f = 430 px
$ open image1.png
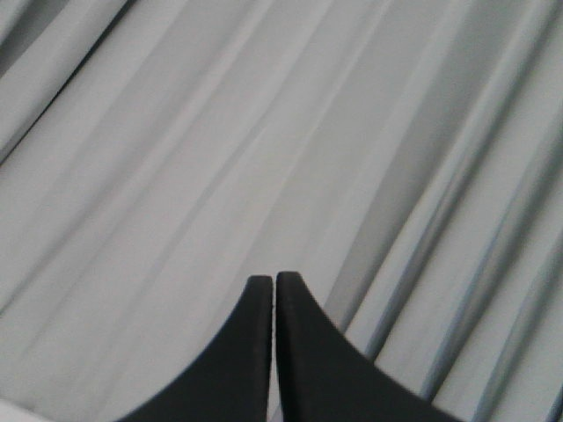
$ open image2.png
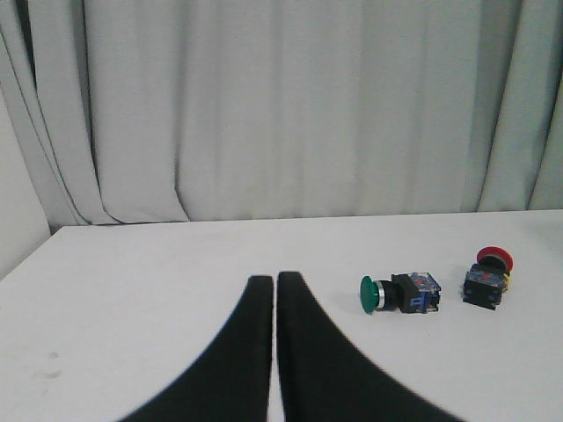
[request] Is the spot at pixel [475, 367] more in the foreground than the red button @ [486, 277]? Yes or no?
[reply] Yes
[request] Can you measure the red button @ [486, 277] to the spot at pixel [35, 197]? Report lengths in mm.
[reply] Approx. 636 mm
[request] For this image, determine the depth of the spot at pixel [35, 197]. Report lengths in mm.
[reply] Approx. 668 mm
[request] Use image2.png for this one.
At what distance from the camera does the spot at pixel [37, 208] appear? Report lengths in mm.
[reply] Approx. 674 mm
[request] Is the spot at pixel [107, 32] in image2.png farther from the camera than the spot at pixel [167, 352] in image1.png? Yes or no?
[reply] No
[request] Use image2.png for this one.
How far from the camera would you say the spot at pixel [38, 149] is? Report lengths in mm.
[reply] Approx. 625 mm
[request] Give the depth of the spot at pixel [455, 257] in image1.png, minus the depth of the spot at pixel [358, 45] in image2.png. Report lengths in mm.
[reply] 117 mm
